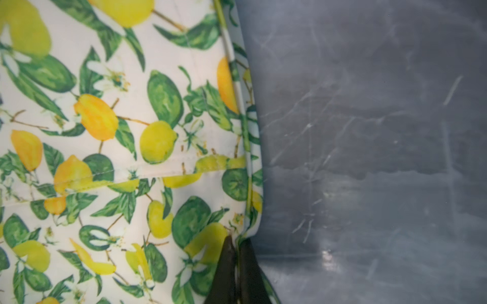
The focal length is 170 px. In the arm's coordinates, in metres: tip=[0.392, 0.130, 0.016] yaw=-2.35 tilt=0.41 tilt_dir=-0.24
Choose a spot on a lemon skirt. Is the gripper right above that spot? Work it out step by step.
Lemon skirt: pixel (131, 165)
Spot straight below the gripper: (236, 241)
Error right in the image ~ -0.061 m
Error up in the image ~ 0.040 m
Image right, in the arm's axes = (cos(yaw), sin(yaw)) = (cos(-2.35), sin(-2.35)) = (-0.703, -0.711)
Image up, in the arm's axes = (-sin(yaw), cos(yaw)) = (0.711, -0.703)
Move = error right * image right + error up * image up = -0.061 * (-0.703, -0.711) + 0.040 * (0.711, -0.703) = (0.071, 0.015) m
New position = tip + move = (0.392, 0.130) + (0.071, 0.015) = (0.463, 0.145) m
Distance to move = sqrt(0.071**2 + 0.015**2) = 0.073 m
Lined up (within 0.02 m)? 0.073 >= 0.02, so no
